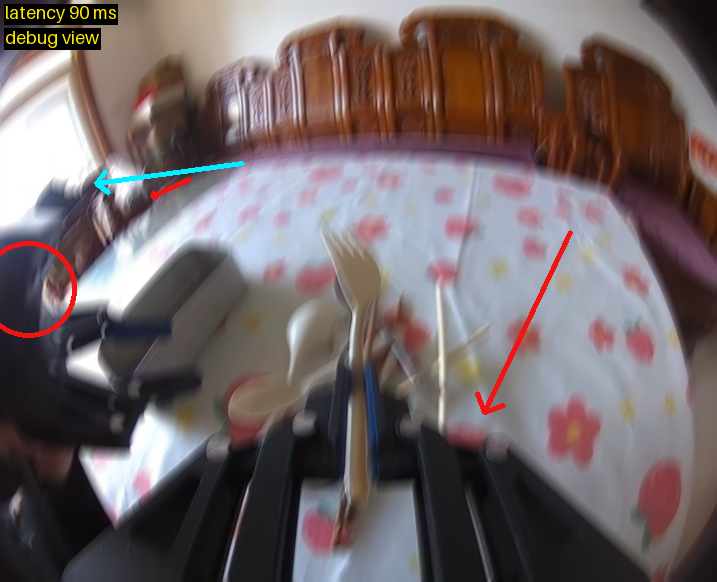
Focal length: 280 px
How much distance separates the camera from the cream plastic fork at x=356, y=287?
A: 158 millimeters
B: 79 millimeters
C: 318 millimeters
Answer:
A
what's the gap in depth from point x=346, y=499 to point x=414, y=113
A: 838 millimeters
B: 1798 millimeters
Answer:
A
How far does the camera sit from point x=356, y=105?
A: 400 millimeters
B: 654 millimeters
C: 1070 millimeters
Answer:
C
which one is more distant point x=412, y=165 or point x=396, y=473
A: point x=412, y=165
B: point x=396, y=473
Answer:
A
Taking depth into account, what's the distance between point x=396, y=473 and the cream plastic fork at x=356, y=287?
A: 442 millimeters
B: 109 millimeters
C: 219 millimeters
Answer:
B
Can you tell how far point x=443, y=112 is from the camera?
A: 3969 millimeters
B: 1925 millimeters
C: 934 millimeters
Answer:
C
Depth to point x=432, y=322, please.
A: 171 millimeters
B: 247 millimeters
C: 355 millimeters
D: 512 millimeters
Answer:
B
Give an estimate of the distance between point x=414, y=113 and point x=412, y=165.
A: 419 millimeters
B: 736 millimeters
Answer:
B
